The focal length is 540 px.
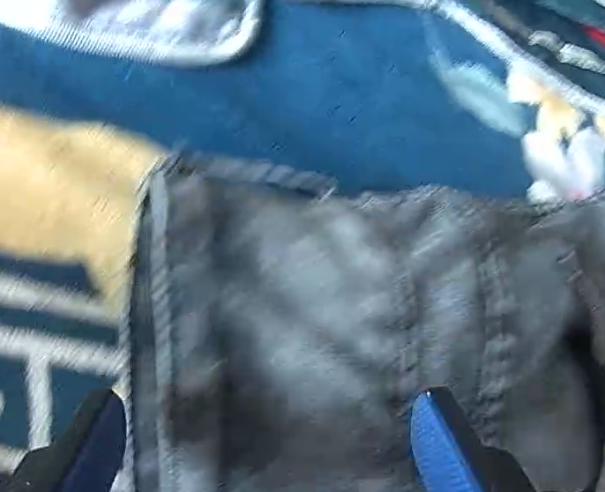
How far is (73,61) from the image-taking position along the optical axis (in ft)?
0.64

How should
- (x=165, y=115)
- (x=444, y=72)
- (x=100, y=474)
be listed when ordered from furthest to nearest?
(x=444, y=72), (x=165, y=115), (x=100, y=474)

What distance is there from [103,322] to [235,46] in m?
0.13

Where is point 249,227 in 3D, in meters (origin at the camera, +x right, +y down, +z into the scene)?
(-0.016, -0.005, 0.162)

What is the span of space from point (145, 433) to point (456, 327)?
98mm

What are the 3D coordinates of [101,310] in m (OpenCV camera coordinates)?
(-0.066, 0.021, 0.168)

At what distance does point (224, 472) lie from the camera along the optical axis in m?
0.14

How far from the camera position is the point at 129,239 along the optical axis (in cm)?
18.1

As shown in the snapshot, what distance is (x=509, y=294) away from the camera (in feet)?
0.57

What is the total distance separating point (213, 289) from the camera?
0.15 meters

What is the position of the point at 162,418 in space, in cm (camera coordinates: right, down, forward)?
(-3.8, 4.7, 13.9)

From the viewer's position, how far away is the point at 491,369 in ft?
0.53

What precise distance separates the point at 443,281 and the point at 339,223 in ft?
0.12

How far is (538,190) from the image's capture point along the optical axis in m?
0.28

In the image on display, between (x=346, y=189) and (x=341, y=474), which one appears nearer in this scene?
(x=341, y=474)

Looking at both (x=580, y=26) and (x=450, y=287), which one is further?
(x=580, y=26)

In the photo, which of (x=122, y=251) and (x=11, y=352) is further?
(x=122, y=251)

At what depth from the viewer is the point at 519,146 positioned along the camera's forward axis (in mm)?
285

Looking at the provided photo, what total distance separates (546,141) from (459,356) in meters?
0.19

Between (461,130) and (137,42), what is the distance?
165mm

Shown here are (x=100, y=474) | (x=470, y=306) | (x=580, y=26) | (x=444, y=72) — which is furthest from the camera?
(x=580, y=26)

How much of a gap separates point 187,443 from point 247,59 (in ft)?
0.54

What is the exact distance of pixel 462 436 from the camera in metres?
0.10
